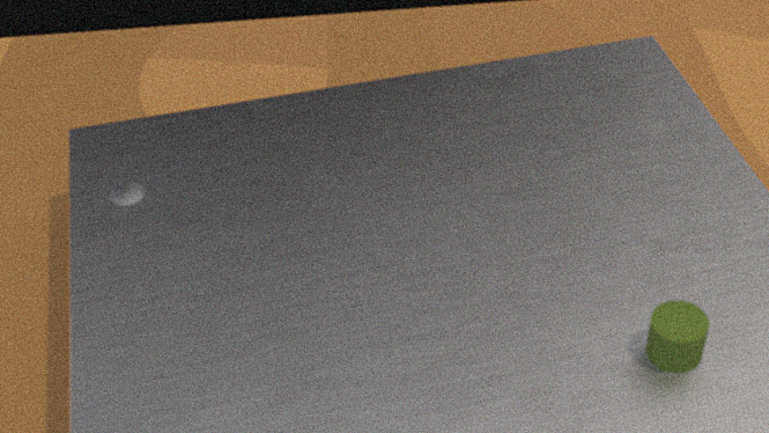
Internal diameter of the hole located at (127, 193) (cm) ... 1
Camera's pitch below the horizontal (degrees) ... 41
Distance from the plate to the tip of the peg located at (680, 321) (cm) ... 1
